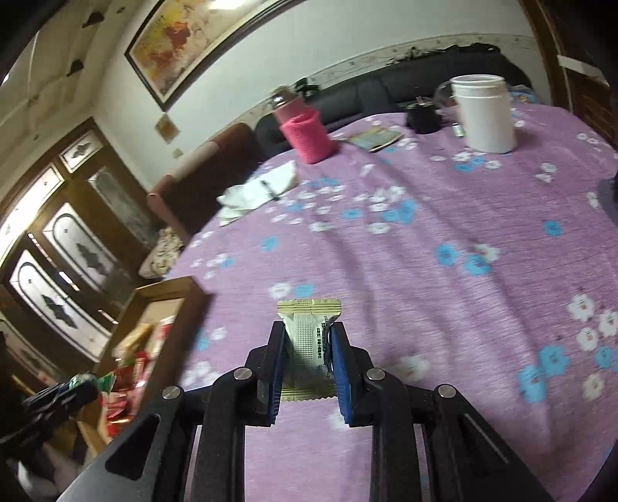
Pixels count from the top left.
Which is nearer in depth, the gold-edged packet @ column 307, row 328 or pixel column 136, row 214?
gold-edged packet @ column 307, row 328

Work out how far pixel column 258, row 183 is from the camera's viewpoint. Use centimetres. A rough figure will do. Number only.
54

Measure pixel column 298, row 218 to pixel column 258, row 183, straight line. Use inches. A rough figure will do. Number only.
11

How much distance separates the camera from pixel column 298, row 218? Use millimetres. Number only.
333

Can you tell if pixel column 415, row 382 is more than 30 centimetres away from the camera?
nope

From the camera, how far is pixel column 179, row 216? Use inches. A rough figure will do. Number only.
49

